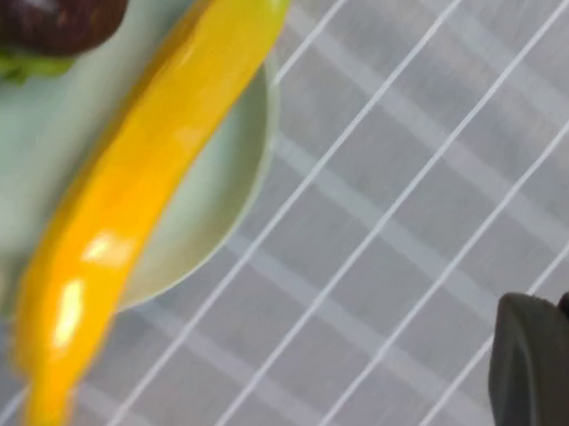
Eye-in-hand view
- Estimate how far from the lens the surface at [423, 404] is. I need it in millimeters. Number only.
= 324
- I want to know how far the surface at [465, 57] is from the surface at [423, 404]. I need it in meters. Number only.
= 0.166
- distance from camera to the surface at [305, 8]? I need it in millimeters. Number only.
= 289
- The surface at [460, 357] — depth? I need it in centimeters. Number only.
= 32.3
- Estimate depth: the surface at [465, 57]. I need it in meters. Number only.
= 0.306
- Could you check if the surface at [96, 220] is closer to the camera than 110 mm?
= nope
